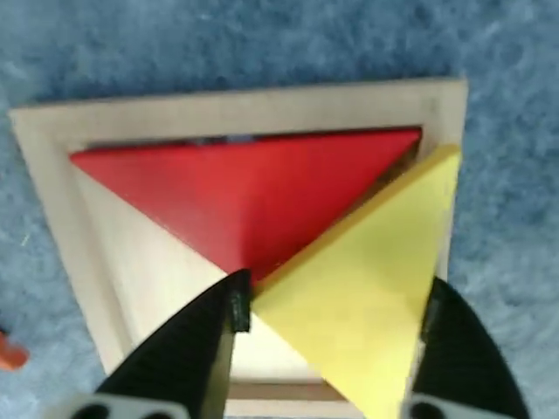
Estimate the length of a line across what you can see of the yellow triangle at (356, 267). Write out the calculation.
Physical span ≈ 3.6 cm
Edge pixels: (299, 253), (429, 286)
Apparent span = √((429 − 299)² + (286 − 253)²) = 134 px
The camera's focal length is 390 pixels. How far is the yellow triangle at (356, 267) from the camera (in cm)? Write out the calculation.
Depth = focal length × physical span / apparent span = 390 × 3.6 / 134 = 10.5 cm
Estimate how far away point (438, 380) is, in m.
0.079
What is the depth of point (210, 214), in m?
0.114
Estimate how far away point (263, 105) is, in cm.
10.1
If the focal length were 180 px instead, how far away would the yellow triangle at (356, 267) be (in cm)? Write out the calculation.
Depth = focal length × physical span / apparent span = 180 × 3.6 / 134 = 4.8 cm
